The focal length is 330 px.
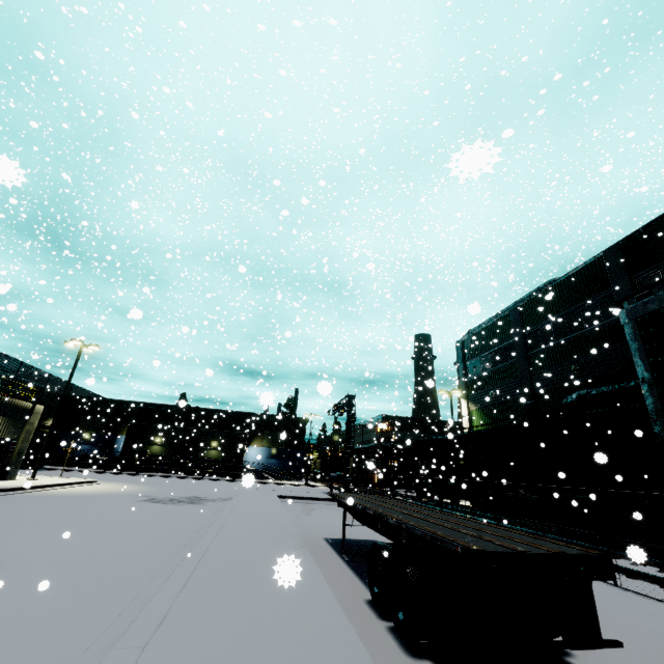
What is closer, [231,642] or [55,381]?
[231,642]

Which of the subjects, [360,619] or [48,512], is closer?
[360,619]

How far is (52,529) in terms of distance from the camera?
1015 cm

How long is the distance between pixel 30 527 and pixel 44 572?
5.29 meters

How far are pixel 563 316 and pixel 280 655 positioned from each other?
81.1ft

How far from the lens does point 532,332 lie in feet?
80.6

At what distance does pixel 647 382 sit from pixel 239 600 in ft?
19.7

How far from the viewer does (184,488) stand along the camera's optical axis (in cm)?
2842

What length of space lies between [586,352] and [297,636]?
22.4 metres

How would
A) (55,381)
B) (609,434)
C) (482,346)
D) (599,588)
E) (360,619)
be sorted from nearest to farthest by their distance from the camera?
1. (360,619)
2. (599,588)
3. (609,434)
4. (482,346)
5. (55,381)

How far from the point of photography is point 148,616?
4359 millimetres

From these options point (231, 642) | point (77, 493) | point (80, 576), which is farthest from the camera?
point (77, 493)

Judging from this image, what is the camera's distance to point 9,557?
23.9 feet

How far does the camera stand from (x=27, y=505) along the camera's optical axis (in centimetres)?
1407

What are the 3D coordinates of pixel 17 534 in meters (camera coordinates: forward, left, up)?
(9.26, 8.78, -5.66)

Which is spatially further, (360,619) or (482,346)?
(482,346)

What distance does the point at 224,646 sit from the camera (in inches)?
150

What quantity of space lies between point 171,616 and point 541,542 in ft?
18.3

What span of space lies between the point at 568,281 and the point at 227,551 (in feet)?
80.3

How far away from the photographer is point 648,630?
594cm

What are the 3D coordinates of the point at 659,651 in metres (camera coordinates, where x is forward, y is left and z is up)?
(5.46, -5.39, -5.25)

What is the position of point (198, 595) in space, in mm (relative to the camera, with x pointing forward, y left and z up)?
(5273, 2118, -4178)

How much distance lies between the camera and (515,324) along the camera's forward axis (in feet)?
85.5
